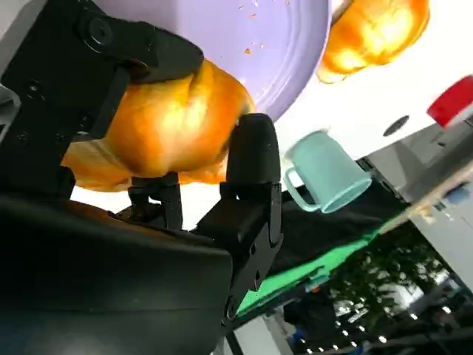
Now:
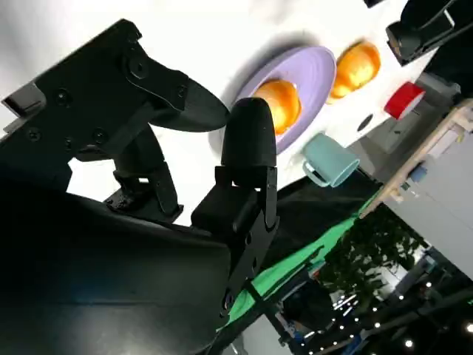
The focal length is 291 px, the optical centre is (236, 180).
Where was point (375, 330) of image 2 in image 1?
[380, 345]
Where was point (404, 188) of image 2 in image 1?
[438, 209]
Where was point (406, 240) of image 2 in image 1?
[431, 262]
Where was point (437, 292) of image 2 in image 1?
[454, 320]
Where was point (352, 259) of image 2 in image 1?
[366, 271]
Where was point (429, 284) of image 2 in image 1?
[447, 309]
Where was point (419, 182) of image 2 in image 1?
[457, 205]
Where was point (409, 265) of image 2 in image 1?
[429, 288]
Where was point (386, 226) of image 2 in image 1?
[410, 243]
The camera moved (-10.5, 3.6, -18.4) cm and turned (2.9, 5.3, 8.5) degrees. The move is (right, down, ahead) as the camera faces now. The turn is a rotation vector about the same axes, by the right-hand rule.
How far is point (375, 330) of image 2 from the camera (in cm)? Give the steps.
Same point in image 1: (380, 345)
Lens distortion: small
Without the rotation = (380, 345) rotated by (-2.9, -5.3, -8.5) degrees = (374, 336)
Shift in y = 336 - 330 = 6 px, too small to triangulate
Estimated depth ≈ 460.4 cm
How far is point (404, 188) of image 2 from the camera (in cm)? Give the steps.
Same point in image 1: (438, 209)
Lens distortion: small
Without the rotation = (438, 209) rotated by (-2.9, -5.3, -8.5) degrees = (404, 195)
Shift in y = 195 - 188 = 7 px, too small to triangulate
Estimated depth ≈ 215.5 cm
